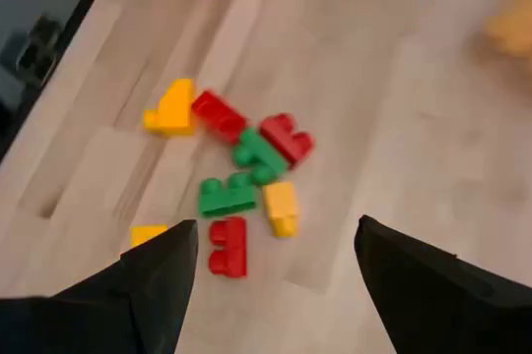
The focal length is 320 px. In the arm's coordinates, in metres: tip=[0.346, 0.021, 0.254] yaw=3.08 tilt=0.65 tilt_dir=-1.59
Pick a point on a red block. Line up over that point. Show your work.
Red block: at (228, 230)
Going straight down, the gripper lands at: (263, 261)
Offset right in the picture: about -0.038 m
Offset up in the picture: about 0.030 m
Picture right, in the arm's axes = (cos(yaw), sin(yaw)) = (cos(3.08), sin(3.08)) = (-0.998, 0.062)
Picture up, in the arm's axes = (-sin(yaw), cos(yaw)) = (-0.062, -0.998)
Move = offset right * picture right + offset up * picture up = -0.038 * (-0.998, 0.062) + 0.030 * (-0.062, -0.998) = (0.036, -0.032) m
Target = tip + move = (0.346, 0.021) + (0.036, -0.032) = (0.382, -0.011) m
Length of the move = sqrt(0.036^2 + (-0.032)^2) = 0.048 m
Lined up before the move (within 0.02 m)? 0.048 >= 0.02, so no
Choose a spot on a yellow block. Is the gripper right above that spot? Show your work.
Yellow block: at (168, 121)
Going straight down, the gripper lands at: (263, 261)
Offset right in the picture: about -0.109 m
Offset up in the picture: about 0.154 m
Picture right, in the arm's axes = (cos(yaw), sin(yaw)) = (cos(3.08), sin(3.08)) = (-0.998, 0.062)
Picture up, in the arm's axes = (-sin(yaw), cos(yaw)) = (-0.062, -0.998)
Move = offset right * picture right + offset up * picture up = -0.109 * (-0.998, 0.062) + 0.154 * (-0.062, -0.998) = (0.099, -0.160) m
Target = tip + move = (0.346, 0.021) + (0.099, -0.160) = (0.445, -0.139) m
Length of the move = sqrt(0.099^2 + (-0.160)^2) = 0.188 m
Lined up (within 0.02 m)? 0.188 >= 0.02, so no
